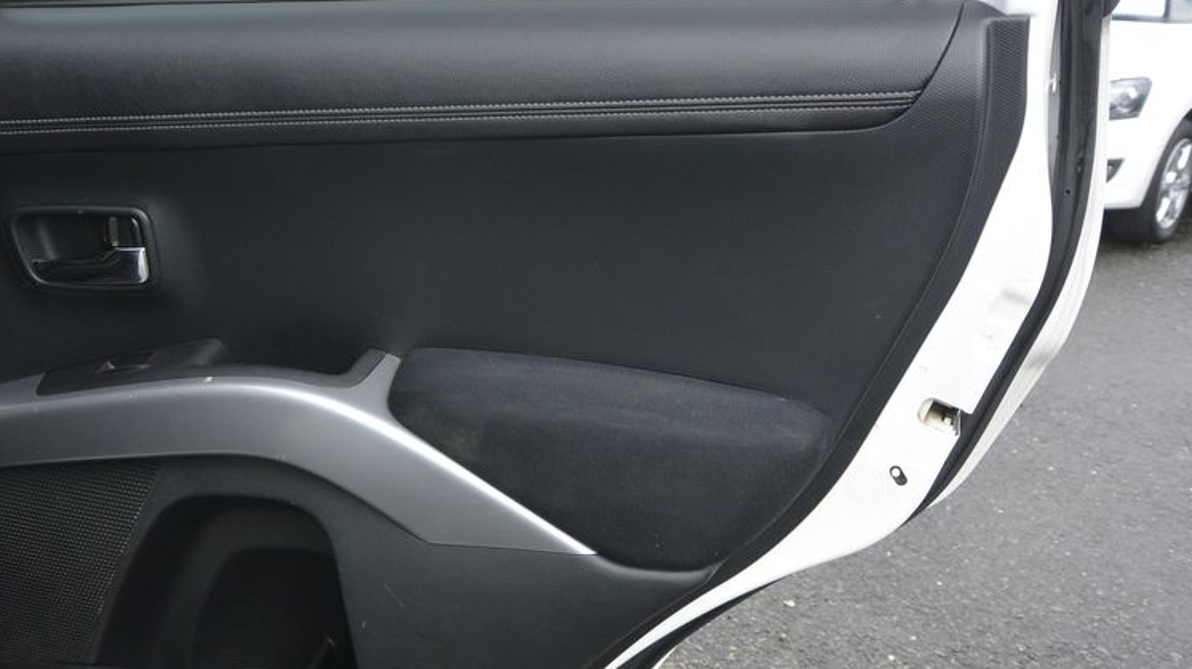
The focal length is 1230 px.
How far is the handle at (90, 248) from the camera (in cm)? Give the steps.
Edges: (15, 248), (150, 248)
Real size ≈ 10.8 cm
Size in the image = 150 - 15 = 135 px
Distance = focal length * real size / size in the image = 1230 * 10.8 / 135 = 98.4 cm
